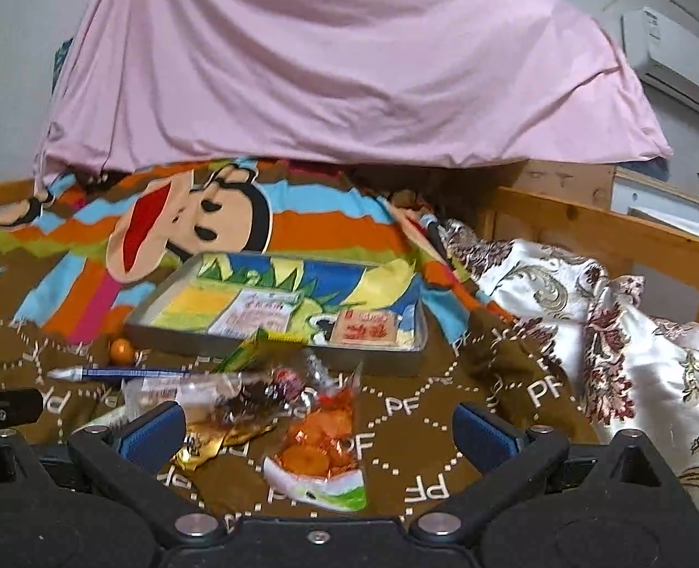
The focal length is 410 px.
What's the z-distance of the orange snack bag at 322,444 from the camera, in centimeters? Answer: roughly 28.9 centimeters
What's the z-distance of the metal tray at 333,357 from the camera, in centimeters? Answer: roughly 41.7 centimeters
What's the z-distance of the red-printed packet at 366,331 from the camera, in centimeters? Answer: roughly 46.7 centimeters
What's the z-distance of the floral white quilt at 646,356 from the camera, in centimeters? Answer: roughly 28.6 centimeters
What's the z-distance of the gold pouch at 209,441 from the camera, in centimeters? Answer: roughly 29.2 centimeters
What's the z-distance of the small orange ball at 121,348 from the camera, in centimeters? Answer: roughly 40.6 centimeters
